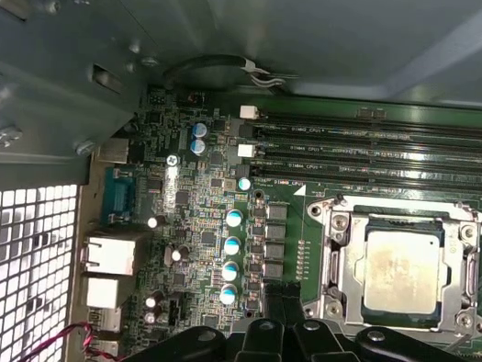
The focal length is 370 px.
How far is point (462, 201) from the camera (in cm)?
20.0
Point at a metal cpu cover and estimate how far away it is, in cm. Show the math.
Position in the image: (404, 270)
Opposite edges: (322, 264), (478, 275)
Apparent size = √((478 − 322)² + (275 − 264)²) = 156 px
Physical size ≈ 8.3 cm
Depth = focal length × physical size ÷ apparent size = 370 × 8.3 ÷ 156 = 19.7 cm
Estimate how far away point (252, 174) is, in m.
0.20
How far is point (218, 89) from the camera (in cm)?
20.6
